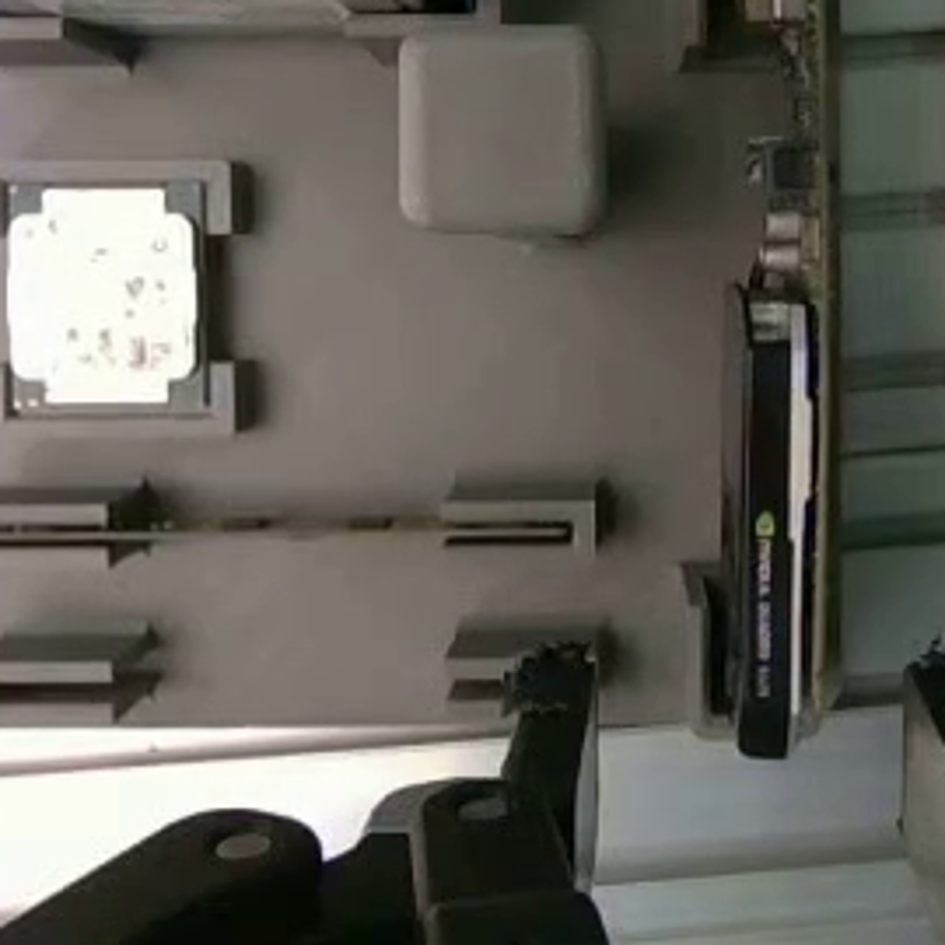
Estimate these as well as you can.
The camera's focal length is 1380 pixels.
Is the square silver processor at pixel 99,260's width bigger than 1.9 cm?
yes
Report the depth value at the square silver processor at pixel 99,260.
317 mm
